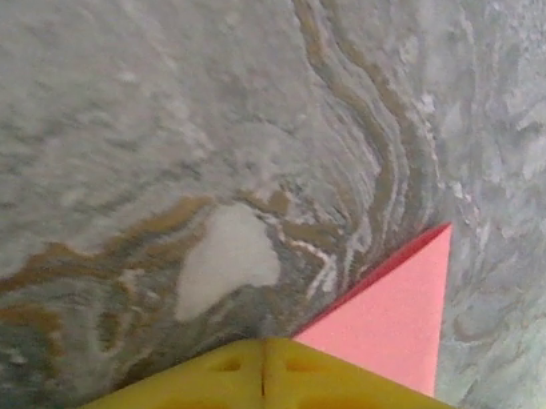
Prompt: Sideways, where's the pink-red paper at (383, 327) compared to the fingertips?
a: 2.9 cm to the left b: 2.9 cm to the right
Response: b: 2.9 cm to the right

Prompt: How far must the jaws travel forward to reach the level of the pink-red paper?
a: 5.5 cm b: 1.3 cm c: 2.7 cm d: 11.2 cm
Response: c: 2.7 cm

